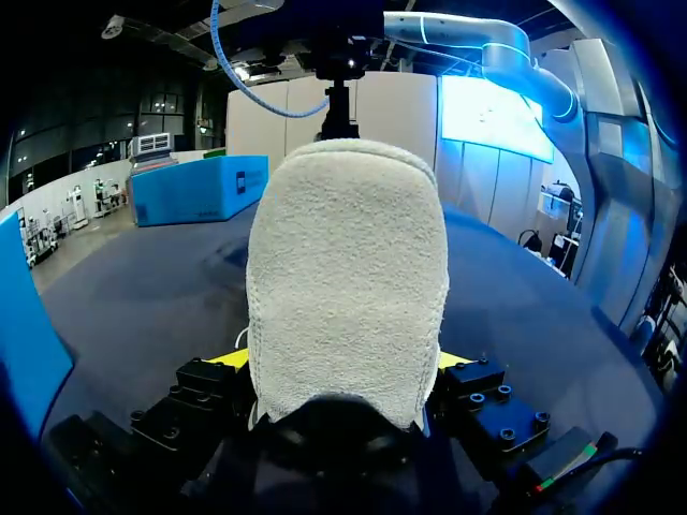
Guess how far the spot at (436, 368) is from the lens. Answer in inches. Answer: 3.0 inches
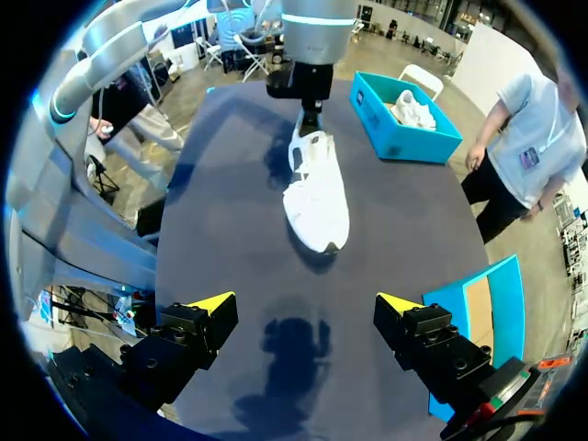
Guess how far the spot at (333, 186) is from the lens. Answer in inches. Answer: 12.1 inches
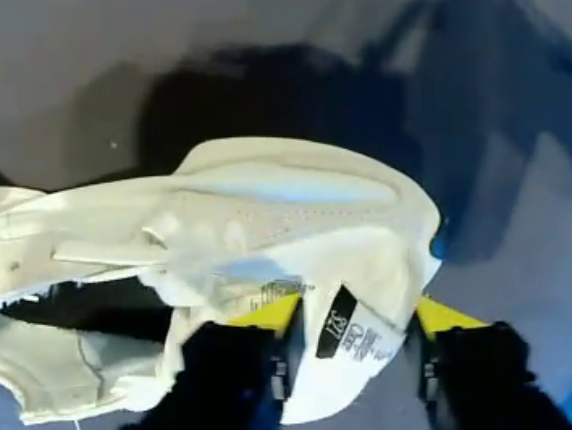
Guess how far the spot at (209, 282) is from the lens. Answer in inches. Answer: 5.1 inches
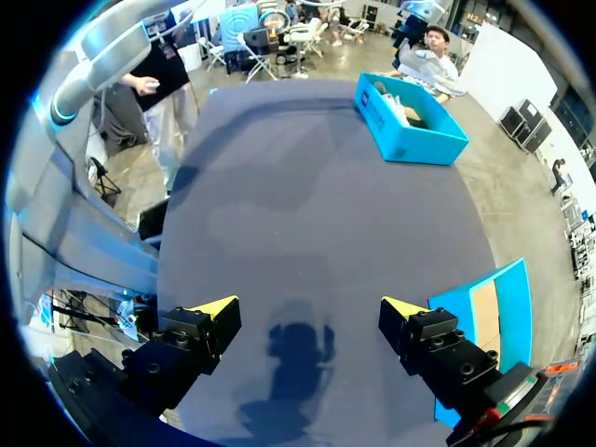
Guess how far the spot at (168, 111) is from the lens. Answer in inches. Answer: 30.4 inches
